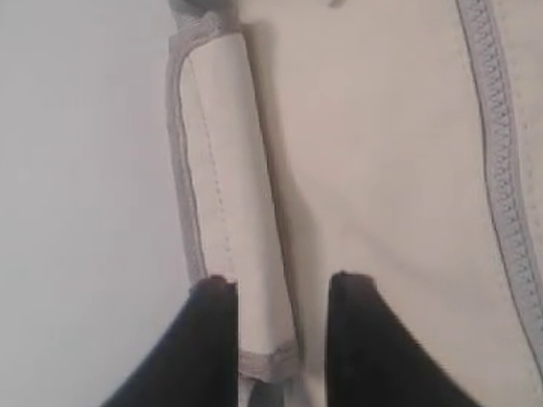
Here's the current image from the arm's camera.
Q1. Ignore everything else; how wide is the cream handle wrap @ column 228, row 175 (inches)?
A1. 1.4 inches wide.

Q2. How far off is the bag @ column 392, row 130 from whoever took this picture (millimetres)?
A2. Approximately 235 millimetres.

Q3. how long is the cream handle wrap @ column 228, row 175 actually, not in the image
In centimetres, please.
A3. 12.3 centimetres.

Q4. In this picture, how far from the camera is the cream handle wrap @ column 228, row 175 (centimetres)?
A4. Estimated at 25.5 centimetres.

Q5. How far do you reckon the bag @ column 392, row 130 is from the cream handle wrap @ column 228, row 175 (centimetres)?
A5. Roughly 5.9 centimetres in a straight line.

